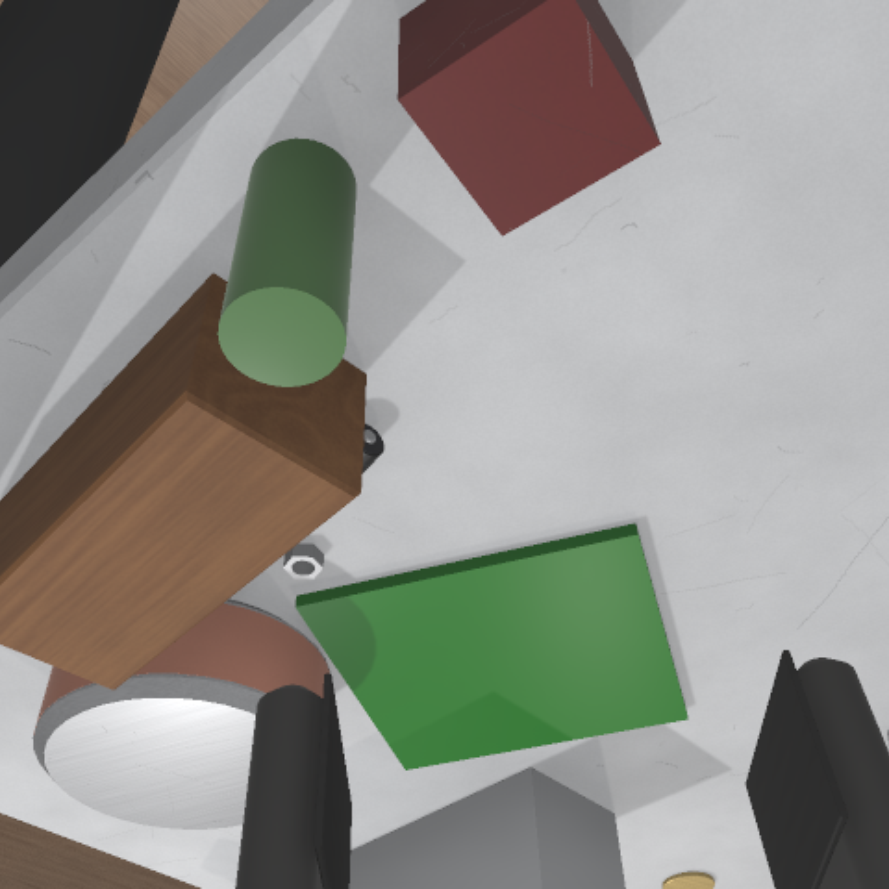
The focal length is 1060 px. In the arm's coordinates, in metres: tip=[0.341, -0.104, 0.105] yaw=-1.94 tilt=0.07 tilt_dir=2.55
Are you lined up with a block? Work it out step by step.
Block: pixel (523, 99)
Spot straight below the gripper: (495, 192)
Gap right in the image ≈ 0.005 m
Gap up in the image ≈ 0.017 m
Image right, in the arm's axes = (cos(yaw), sin(yaw)) = (cos(-1.94), sin(-1.94)) = (-0.361, -0.933)
Image up, in the arm's axes = (-sin(yaw), cos(yaw)) = (0.933, -0.361)
Move = gap right × image right + gap up × image up = 0.005 × (-0.361, -0.933) + 0.017 × (0.933, -0.361) = (0.014, -0.011) m
New position = tip + move = (0.341, -0.104) + (0.014, -0.011) = (0.355, -0.115) m
Length of the move = √(0.014² + (-0.011)²) = 0.018 m
Lined up (within 0.02 m)? 0.018 < 0.02, so yes
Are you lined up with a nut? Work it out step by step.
Nut: pixel (304, 562)
Spot straight below the gripper: (495, 192)
Gap right in the image ≈ -0.051 m
Gap up in the image ≈ -0.137 m
Image right, in the arm's axes = (cos(yaw), sin(yaw)) = (cos(-1.94), sin(-1.94)) = (-0.361, -0.933)
Image up, in the arm's axes = (-sin(yaw), cos(yaw)) = (0.933, -0.361)
Move = gap right × image right + gap up × image up = -0.051 × (-0.361, -0.933) + (-0.137) × (0.933, -0.361) = (-0.109, 0.097) m
New position = tip + move = (0.341, -0.104) + (-0.109, 0.097) = (0.232, -0.007) m
Length of the move = √((-0.109)² + 0.097²) = 0.146 m
Lined up (within 0.02 m)? 0.146 ≥ 0.02, so no
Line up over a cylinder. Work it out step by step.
Cylinder: pixel (291, 265)
Spot straight below the gripper: (495, 192)
Gap right in the image ≈ -0.034 m
Gap up in the image ≈ -0.006 m
Image right, in the arm's axes = (cos(yaw), sin(yaw)) = (cos(-1.94), sin(-1.94)) = (-0.361, -0.933)
Image up, in the arm's axes = (-sin(yaw), cos(yaw)) = (0.933, -0.361)
Move = gap right × image right + gap up × image up = -0.034 × (-0.361, -0.933) + (-0.006) × (0.933, -0.361) = (0.007, 0.034) m
New position = tip + move = (0.341, -0.104) + (0.007, 0.034) = (0.348, -0.070) m
Length of the move = √(0.007² + 0.034²) = 0.035 m
Already lined up (within 0.02 m)? 0.035 ≥ 0.02, so no
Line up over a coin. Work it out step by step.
Coin: pixel (689, 880)
Spot straight below the gripper: (495, 192)
Gap right in the image ≈ 0.087 m
Gap up in the image ≈ -0.359 m
Image right, in the arm's axes = (cos(yaw), sin(yaw)) = (cos(-1.94), sin(-1.94)) = (-0.361, -0.933)
Image up, in the arm's axes = (-sin(yaw), cos(yaw)) = (0.933, -0.361)
Move = gap right × image right + gap up × image up = 0.087 × (-0.361, -0.933) + (-0.359) × (0.933, -0.361) = (-0.366, 0.048) m
New position = tip + move = (0.341, -0.104) + (-0.366, 0.048) = (-0.025, -0.056) m
Length of the move = √((-0.366)² + 0.048²) = 0.369 m
Already lined up (within 0.02 m)? 0.369 ≥ 0.02, so no
